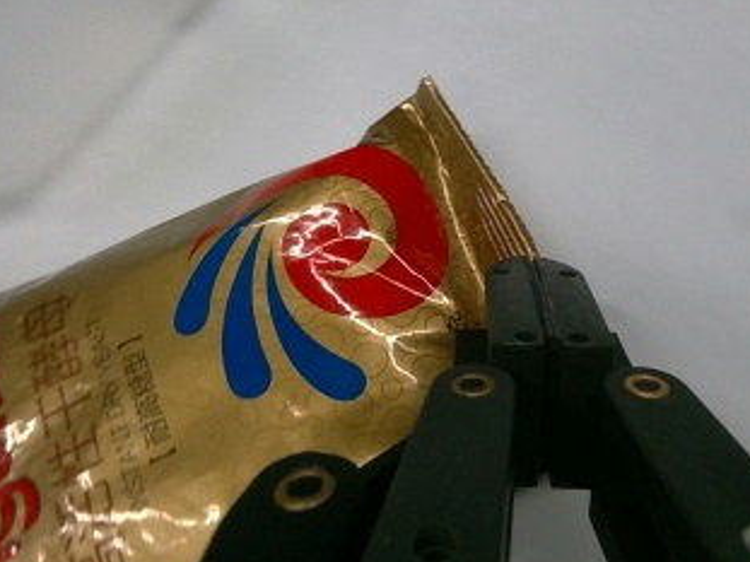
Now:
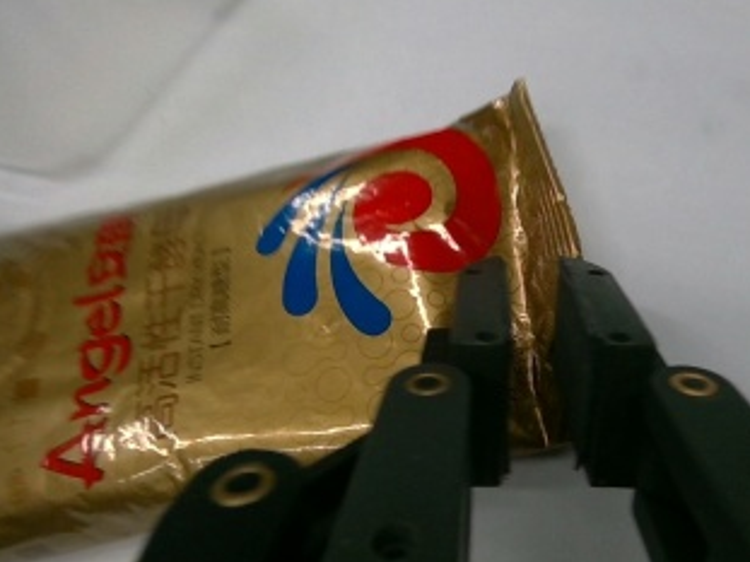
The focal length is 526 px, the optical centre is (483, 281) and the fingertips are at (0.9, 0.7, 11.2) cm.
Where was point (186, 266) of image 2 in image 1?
[87, 370]
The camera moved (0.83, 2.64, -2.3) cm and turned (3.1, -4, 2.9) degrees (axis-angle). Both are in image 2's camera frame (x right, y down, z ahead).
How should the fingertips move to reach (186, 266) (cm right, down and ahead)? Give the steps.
Same point in image 1: (87, 370)
Lens distortion: small
Corrected for the turn = (87, 370) rotated by (-3.1, 4, -2.9) degrees = (143, 413)
Parallax in y = 413 − 266 = 147 px
Pixels from centre = 413 − 281 = 132 px
Depth = (focal length × move down − pixels from centre × move ahead) ÷ parallax = (526 × 2.64 − 132 × (-2.3)) ÷ 147 = (1388.64 − (-303.6)) ÷ 147 = 1692.24 ÷ 147 = 11.5 cm
Right of the camera = (x − centre x) × depth ÷ focal length = (186 − 483) × 11.5 ÷ 526 = -6.5 cm
Down from the camera = (y − centre y) × depth ÷ focal length = (266 − 281) × 11.5 ÷ 526 = -0.3 cm
Offset = (right, down, depth) − fingertips = (-6.5, -0.3, 11.5) − (0.9, 0.7, 11.2) = (-7.4, -1.0, 0.3) cm
Would closing now pinch that exact spot? no
